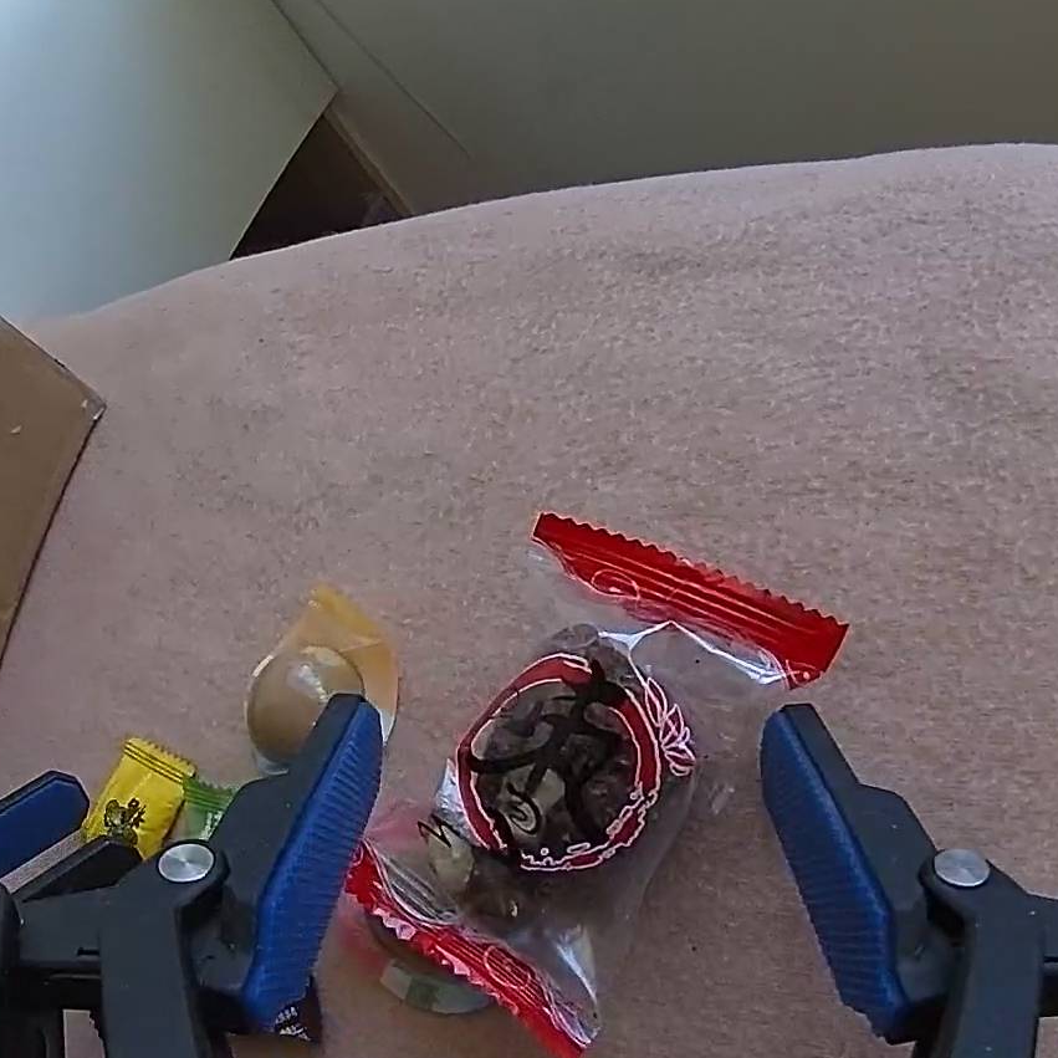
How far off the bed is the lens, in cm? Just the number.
13.2
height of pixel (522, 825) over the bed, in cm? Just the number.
2.8
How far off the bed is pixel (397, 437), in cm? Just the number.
0.0
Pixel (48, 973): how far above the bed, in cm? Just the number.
8.8
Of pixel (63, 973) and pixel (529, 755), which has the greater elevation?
pixel (63, 973)
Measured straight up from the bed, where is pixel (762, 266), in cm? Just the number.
0.0
